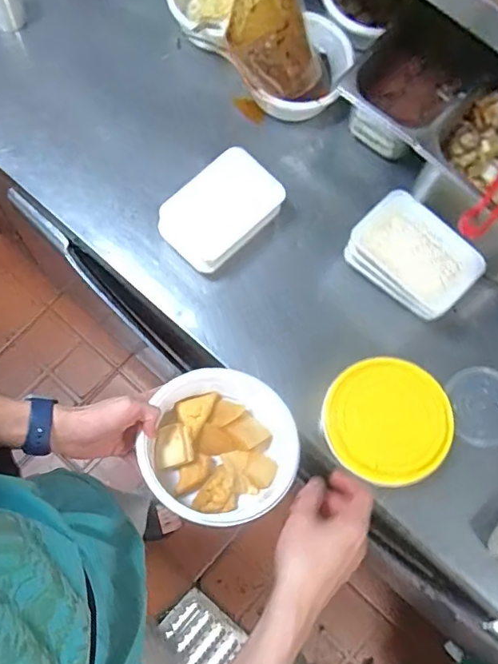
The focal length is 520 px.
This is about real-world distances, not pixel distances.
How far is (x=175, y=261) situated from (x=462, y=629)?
1.161 metres

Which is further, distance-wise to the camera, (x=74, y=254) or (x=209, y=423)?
(x=74, y=254)

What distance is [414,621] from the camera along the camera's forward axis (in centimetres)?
136.6

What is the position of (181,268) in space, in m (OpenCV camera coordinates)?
(-0.110, -0.087, 0.819)

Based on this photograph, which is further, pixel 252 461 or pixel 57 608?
pixel 252 461

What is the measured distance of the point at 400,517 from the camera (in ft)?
2.420

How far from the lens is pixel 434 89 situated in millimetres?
927

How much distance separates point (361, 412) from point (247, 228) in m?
0.311

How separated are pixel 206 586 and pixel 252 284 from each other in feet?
3.282

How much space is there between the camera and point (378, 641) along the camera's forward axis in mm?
1365

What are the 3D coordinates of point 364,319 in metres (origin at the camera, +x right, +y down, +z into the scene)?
(0.176, -0.006, 0.846)

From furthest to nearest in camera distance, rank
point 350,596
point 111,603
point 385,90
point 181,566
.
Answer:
point 181,566, point 350,596, point 385,90, point 111,603

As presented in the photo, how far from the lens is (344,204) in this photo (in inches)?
35.09

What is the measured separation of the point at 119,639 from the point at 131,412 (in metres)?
0.225

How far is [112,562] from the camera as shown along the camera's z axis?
1.640 feet

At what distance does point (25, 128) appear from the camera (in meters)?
0.873

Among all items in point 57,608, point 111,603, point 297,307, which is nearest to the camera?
point 57,608

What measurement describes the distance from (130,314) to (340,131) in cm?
46.5

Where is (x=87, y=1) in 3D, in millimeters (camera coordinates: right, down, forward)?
(-297, -568, 994)

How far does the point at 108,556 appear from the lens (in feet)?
1.632

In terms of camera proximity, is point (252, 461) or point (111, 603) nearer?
point (111, 603)

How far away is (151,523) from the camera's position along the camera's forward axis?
4.111ft

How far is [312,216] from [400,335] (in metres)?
0.238
